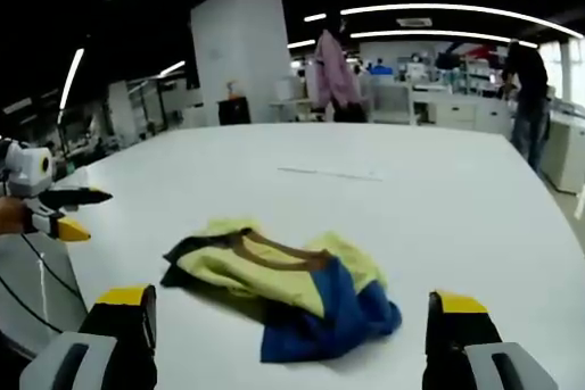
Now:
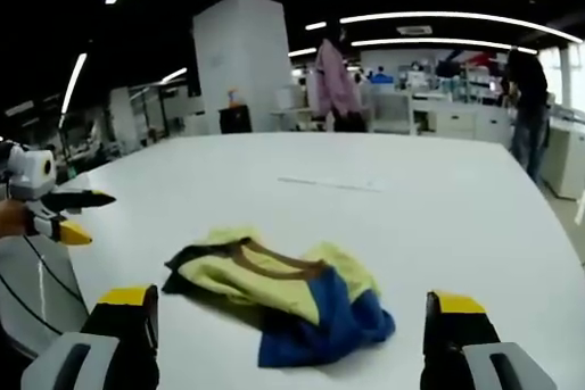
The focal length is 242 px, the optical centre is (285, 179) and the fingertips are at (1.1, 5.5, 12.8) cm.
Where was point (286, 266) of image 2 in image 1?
[288, 257]
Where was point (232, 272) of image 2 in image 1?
[233, 263]
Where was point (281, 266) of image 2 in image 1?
[283, 257]
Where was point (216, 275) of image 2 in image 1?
[217, 267]
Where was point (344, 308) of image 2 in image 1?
[349, 299]
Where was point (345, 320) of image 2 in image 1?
[350, 312]
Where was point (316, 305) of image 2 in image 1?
[321, 297]
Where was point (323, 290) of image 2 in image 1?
[328, 281]
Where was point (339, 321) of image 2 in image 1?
[345, 313]
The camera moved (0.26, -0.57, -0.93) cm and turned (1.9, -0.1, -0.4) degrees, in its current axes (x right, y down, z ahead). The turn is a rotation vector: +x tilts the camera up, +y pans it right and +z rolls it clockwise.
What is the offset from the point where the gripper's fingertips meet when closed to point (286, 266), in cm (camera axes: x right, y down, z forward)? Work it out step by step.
In image 1: (288, 257)
Lens distortion: small
Without the rotation = (288, 257) rotated by (-1.9, 0.1, 0.4) degrees = (288, 266)
Disparity in x = 288 − 286 = 2 px, too small to triangulate
Depth ≈ 28.8 cm
Right of the camera ≈ 0.0 cm
Down from the camera ≈ 10.8 cm
From the fingertips = (right, down, depth) − fingertips = (0.0, 10.8, 28.8) − (1.1, 5.5, 12.8) = (-1.1, 5.3, 16.0) cm
Between the fingers? no
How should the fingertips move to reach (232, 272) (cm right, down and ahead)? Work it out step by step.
In image 1: (233, 263)
Lens distortion: small
Without the rotation = (233, 263) rotated by (-1.9, 0.1, 0.4) degrees = (232, 272)
Disparity in x = 232 − 232 = 0 px, too small to triangulate
Depth ≈ 27.5 cm
Right of the camera ≈ -6.5 cm
Down from the camera ≈ 11.3 cm
From the fingertips = (right, down, depth) − fingertips = (-6.5, 11.3, 27.5) − (1.1, 5.5, 12.8) = (-7.6, 5.8, 14.7) cm
Between the fingers? no
